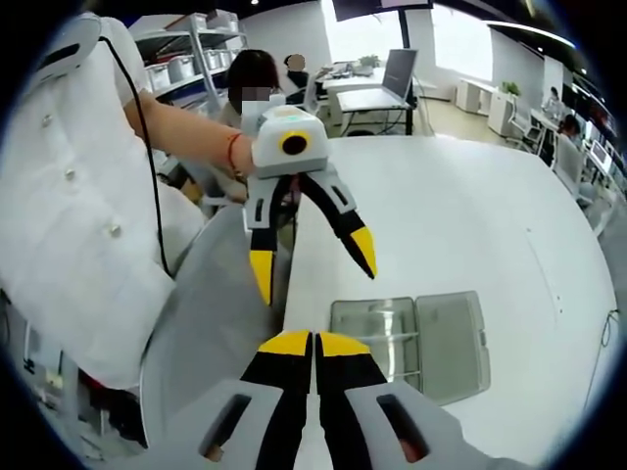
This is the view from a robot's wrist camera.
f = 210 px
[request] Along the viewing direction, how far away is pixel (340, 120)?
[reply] Approx. 98.9 in
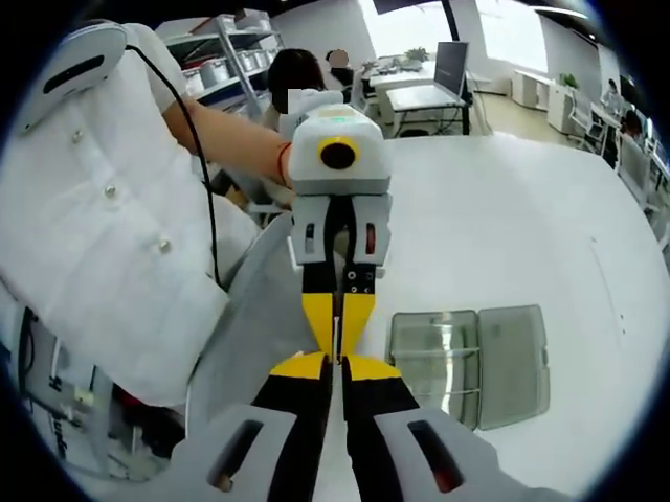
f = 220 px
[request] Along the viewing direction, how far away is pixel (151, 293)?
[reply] Approx. 5.9 in
